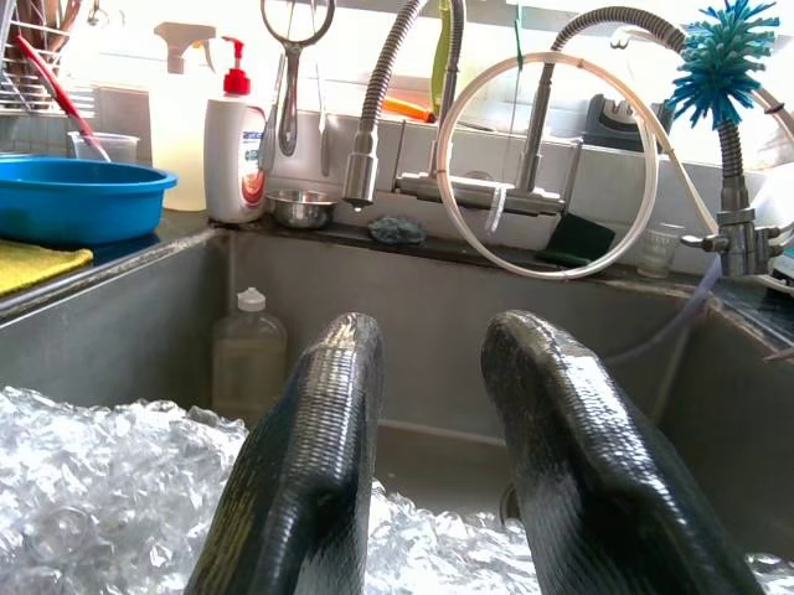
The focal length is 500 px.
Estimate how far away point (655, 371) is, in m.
0.560
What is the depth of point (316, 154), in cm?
58.4
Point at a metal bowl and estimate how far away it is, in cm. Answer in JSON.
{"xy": [299, 210], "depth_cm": 56.9}
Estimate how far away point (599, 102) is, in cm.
58.7
